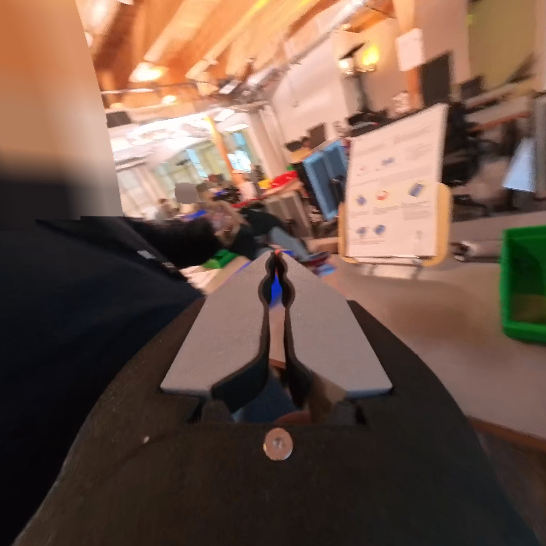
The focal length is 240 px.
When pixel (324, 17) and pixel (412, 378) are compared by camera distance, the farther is pixel (324, 17).
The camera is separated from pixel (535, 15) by 16 feet.
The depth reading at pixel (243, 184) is 12 feet.
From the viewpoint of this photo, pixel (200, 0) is 12 feet away.
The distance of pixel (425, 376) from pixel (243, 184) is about 13 feet.
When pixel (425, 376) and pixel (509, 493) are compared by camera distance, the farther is pixel (509, 493).
